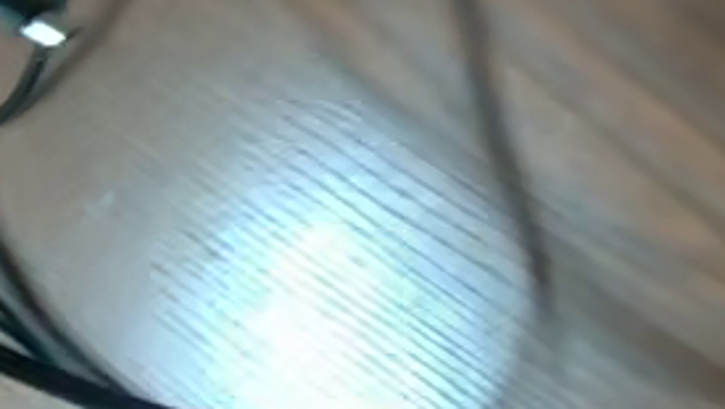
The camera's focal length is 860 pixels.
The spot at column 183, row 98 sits 23.9 centimeters from the camera.
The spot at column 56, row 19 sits 24.7 centimeters from the camera.
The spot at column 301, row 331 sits 24.1 centimeters from the camera.
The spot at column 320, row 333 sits 23.9 centimeters from the camera.
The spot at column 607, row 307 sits 20.9 centimeters from the camera.
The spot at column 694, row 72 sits 19.0 centimeters from the camera.
